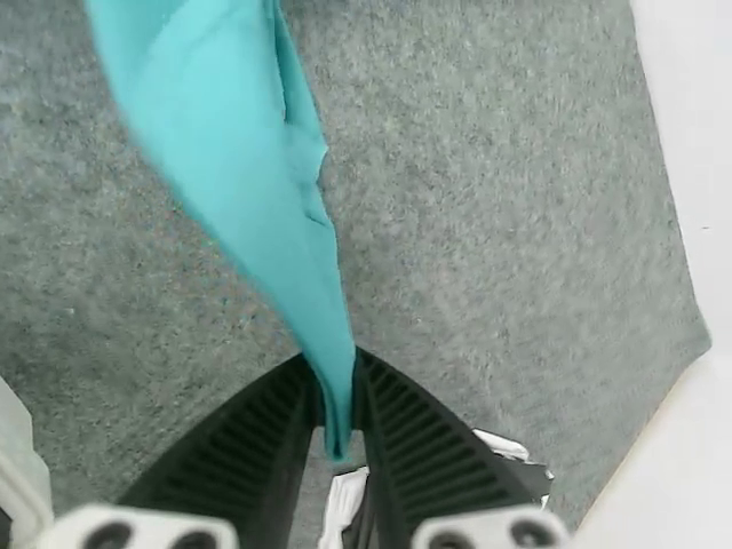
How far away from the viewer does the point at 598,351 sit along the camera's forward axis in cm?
47.9

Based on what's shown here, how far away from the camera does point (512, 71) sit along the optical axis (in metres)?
0.365

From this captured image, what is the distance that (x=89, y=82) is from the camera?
0.222m

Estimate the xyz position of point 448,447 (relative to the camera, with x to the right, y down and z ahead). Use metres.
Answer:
(0.014, 0.033, 0.098)

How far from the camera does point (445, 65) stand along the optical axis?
1.083 feet

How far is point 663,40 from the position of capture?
42.8 cm

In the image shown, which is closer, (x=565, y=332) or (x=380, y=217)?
(x=380, y=217)

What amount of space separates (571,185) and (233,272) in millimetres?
286

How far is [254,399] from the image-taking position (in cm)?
10.8

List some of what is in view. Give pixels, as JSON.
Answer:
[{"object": "teal shirt", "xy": [230, 150]}]

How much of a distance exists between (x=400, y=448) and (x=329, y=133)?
0.226 metres

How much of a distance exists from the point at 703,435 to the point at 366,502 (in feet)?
1.363

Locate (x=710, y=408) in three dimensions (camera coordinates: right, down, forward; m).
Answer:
(0.358, 0.143, 0.553)

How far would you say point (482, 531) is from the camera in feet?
0.254

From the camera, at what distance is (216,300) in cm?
26.7

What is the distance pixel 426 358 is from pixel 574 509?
0.877ft

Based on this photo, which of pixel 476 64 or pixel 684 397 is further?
pixel 684 397

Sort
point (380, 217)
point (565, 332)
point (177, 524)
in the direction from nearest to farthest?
point (177, 524) → point (380, 217) → point (565, 332)
